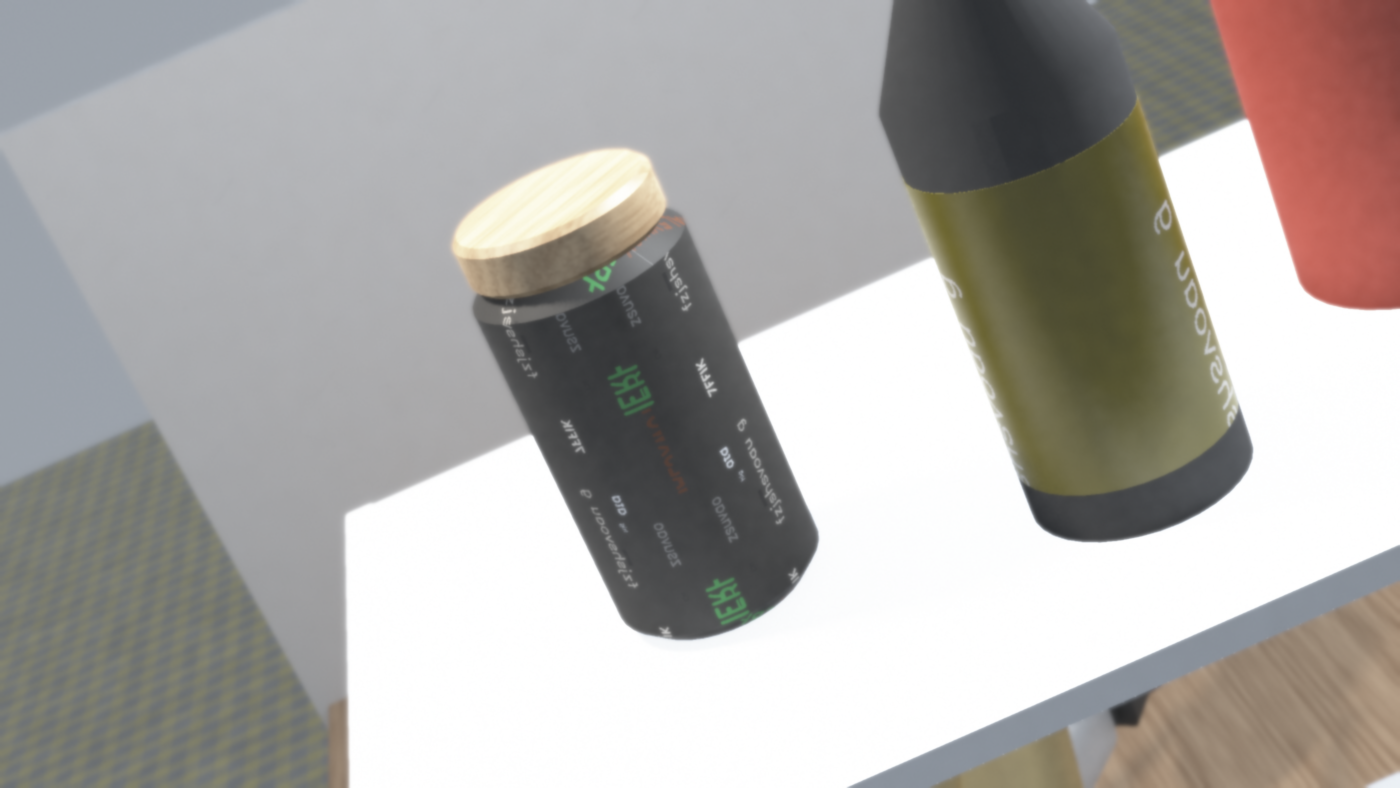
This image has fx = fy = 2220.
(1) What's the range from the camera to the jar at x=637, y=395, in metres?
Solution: 0.570
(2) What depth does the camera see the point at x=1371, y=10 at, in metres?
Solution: 0.577
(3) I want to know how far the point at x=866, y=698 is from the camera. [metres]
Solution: 0.552
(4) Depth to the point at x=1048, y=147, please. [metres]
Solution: 0.523
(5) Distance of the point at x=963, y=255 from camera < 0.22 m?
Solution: No
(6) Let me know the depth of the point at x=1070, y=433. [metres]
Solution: 0.558
